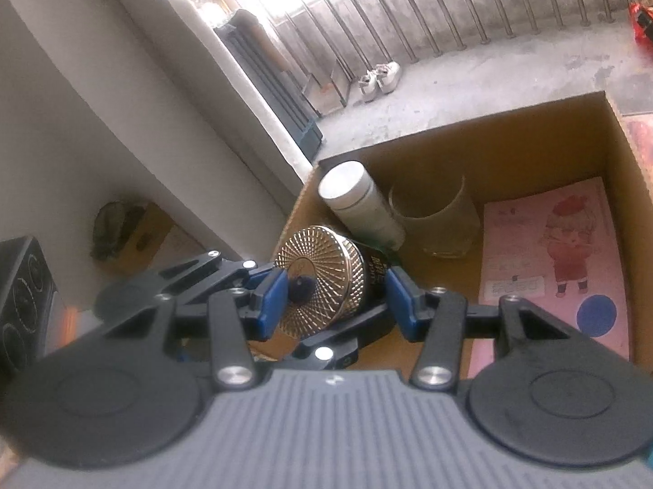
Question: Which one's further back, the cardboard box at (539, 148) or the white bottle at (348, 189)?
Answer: the white bottle

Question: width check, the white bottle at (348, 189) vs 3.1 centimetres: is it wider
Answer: yes

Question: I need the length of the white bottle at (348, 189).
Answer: 4.3 inches or so.

